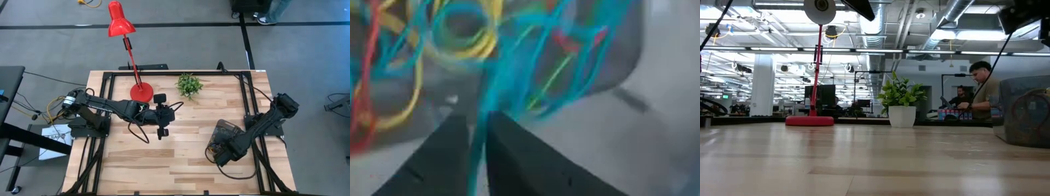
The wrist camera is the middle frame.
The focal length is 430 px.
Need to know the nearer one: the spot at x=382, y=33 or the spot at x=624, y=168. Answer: spot at x=382, y=33
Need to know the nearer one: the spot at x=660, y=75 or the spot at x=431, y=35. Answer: spot at x=431, y=35
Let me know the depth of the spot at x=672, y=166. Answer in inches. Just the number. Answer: 10.4
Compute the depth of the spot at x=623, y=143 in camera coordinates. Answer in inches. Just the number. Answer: 9.6
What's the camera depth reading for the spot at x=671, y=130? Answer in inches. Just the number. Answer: 10.0
